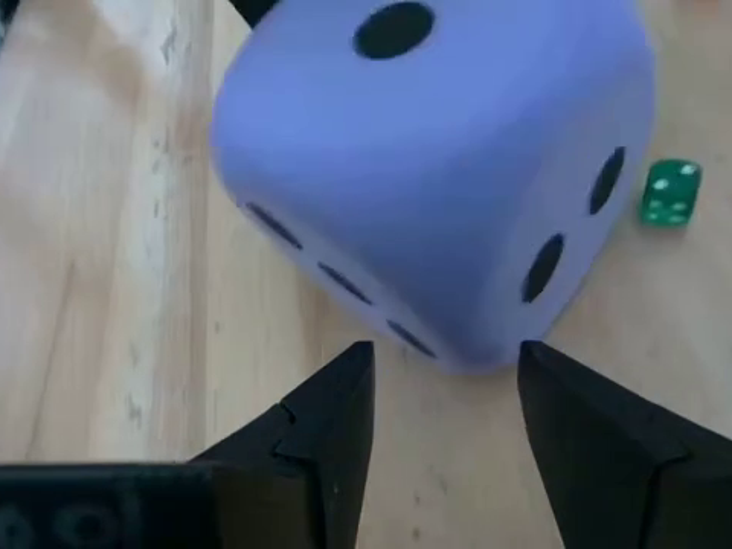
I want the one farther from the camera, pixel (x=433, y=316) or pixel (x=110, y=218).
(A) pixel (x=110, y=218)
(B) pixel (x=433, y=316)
A
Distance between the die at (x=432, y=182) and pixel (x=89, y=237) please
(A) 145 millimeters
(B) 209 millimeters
B
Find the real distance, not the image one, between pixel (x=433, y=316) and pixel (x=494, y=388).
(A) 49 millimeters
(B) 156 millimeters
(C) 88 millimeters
A
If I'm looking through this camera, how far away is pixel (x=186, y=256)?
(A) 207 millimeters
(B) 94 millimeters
A
